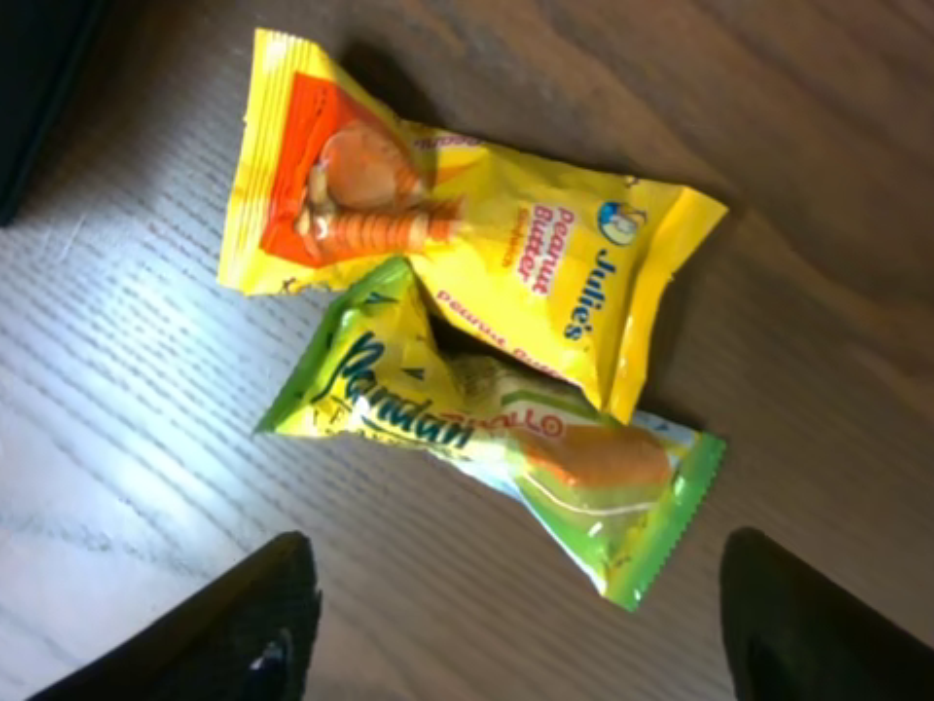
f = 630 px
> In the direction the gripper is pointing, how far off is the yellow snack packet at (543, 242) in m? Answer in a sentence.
Along the gripper's pointing direction, the yellow snack packet at (543, 242) lies ahead of the fingertips by 0.081 metres.
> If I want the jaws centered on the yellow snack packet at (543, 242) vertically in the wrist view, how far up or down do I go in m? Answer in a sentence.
To line the gripper up with the yellow snack packet at (543, 242) in its own frame, it must move 0.030 metres up.
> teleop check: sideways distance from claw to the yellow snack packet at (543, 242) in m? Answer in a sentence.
Laterally, the yellow snack packet at (543, 242) lies away from the gripper tips by 0.008 metres right.
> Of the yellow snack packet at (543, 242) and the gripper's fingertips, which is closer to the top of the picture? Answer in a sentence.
The yellow snack packet at (543, 242) is nearer the top of the picture than the gripper's fingertips.
